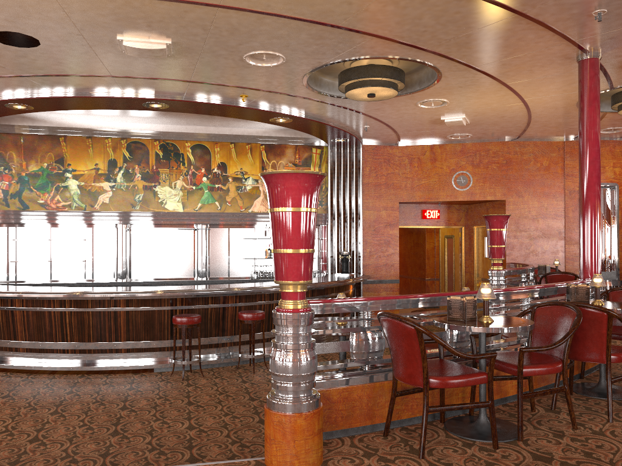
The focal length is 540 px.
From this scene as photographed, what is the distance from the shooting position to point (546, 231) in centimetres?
1013

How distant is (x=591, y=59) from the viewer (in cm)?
557

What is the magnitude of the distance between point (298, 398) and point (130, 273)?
7678 millimetres

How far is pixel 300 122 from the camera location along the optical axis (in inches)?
334

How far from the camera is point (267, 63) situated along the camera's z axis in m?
5.93

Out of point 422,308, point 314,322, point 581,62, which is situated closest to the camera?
point 314,322

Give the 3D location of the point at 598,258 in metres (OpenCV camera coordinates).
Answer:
(2.96, 0.19, 5.56)

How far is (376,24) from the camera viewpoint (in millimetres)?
4852

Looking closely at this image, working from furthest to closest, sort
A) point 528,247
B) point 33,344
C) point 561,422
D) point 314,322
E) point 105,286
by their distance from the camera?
point 528,247
point 105,286
point 33,344
point 561,422
point 314,322

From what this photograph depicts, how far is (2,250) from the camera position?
9.40 metres

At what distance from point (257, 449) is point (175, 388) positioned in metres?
2.11

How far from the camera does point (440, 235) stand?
12258 millimetres

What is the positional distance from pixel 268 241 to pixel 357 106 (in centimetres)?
369

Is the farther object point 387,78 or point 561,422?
point 387,78

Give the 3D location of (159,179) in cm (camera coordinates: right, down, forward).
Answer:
(-276, -111, 982)

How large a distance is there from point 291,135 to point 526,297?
6784 mm

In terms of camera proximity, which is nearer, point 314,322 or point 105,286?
point 314,322

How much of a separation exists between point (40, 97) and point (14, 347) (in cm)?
329

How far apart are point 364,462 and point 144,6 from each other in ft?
12.7

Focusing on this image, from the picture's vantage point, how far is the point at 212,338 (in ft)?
23.8

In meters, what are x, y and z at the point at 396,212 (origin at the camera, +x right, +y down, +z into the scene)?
(1.68, -0.55, 10.59)

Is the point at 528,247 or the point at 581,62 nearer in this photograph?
the point at 581,62

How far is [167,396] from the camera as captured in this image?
5.76m
